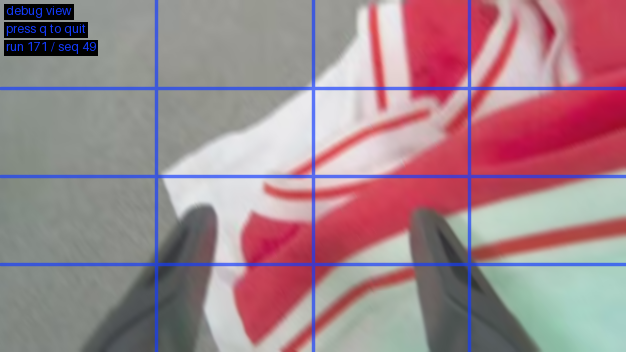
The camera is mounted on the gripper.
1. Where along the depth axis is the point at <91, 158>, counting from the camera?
From the viewpoint of this photo, the point at <91, 158> is 0.244 metres away.
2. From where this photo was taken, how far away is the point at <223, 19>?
In camera coordinates, the point at <223, 19> has a depth of 0.266 metres.
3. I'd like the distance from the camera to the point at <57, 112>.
The camera sees the point at <57, 112> at a depth of 0.261 metres.
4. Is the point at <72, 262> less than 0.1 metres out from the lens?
no
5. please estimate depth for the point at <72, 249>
The point at <72, 249> is at a depth of 0.228 metres.
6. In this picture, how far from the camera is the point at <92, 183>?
The point at <92, 183> has a depth from the camera of 0.238 metres.
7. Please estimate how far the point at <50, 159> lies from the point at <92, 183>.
The actual distance between the point at <50, 159> and the point at <92, 183> is close to 0.032 metres.
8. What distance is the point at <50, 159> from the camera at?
In camera coordinates, the point at <50, 159> has a depth of 0.249 metres.
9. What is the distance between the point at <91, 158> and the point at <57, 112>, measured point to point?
From the point at <91, 158> to the point at <57, 112> it is 0.042 metres.
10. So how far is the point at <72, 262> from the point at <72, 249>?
The straight-line distance between the point at <72, 262> and the point at <72, 249> is 0.006 metres.
